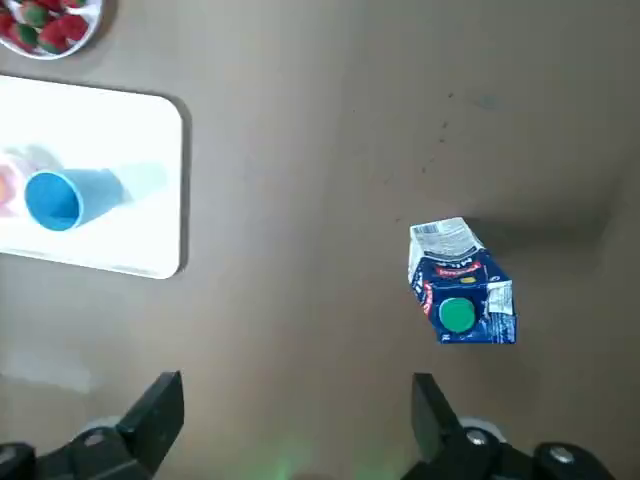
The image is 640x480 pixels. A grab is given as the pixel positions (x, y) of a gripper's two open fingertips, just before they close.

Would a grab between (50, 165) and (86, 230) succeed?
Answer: Yes

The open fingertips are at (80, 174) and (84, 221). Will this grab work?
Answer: No

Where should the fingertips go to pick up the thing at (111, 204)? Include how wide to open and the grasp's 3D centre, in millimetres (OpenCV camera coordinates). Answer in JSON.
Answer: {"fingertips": [[57, 162], [84, 230]], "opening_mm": 90, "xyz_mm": [-323, -57, 496]}

